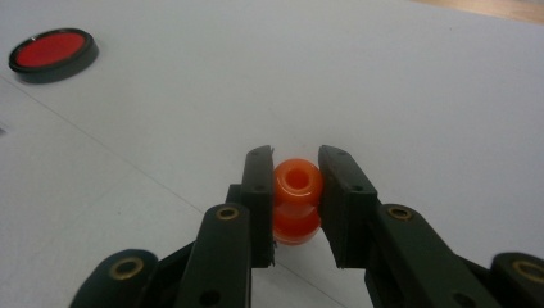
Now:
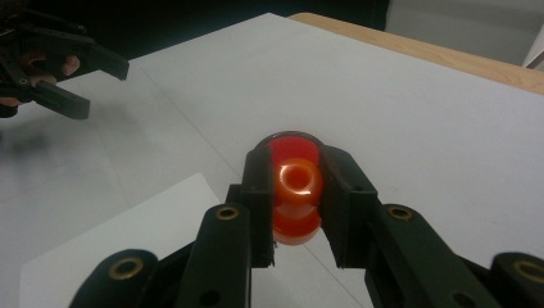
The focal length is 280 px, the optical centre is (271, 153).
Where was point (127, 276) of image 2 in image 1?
on the gripper
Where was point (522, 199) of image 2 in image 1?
[249, 46]
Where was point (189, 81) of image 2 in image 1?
out of view
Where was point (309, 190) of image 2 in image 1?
moved
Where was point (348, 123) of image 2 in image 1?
[128, 19]
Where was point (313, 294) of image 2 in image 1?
[57, 144]
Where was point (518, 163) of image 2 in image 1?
[257, 24]
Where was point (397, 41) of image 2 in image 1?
out of view
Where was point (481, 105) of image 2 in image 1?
out of view
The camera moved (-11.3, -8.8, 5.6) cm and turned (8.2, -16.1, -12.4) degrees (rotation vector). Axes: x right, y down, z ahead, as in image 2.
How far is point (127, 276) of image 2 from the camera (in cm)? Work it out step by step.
In image 1: it moves with the camera, so can't triangulate
Depth ≈ 5.5 cm
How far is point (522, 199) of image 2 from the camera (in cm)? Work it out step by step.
In image 1: (249, 46)
Lens distortion: small
Without the rotation = (249, 46) rotated by (-8.2, 16.1, 12.4) degrees = (346, 94)
Parallax in x = 346 − 522 = -176 px
Pixels from centre = 346 − 271 = 75 px
Depth = (focal length × move right − pixels from centre × move ahead) ÷ parallax = (280 × (-11.3) − 75 × 5.6) ÷ (-176) = (-3164 − 420) ÷ (-176) = -3584 ÷ (-176) = 20.4 cm
